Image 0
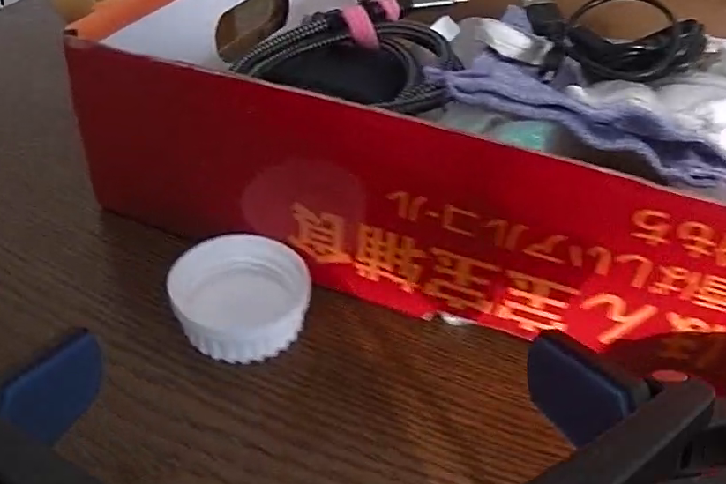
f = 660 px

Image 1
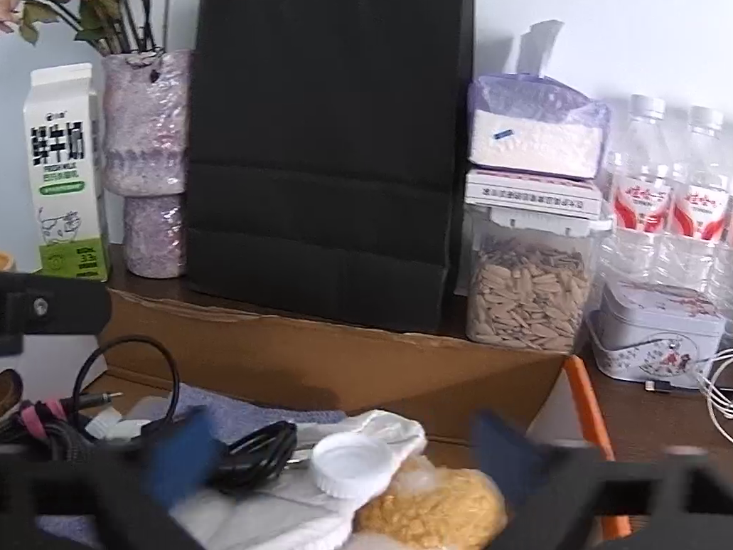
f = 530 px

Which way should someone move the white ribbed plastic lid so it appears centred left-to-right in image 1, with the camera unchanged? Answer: left
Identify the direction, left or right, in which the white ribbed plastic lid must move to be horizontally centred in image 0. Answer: right
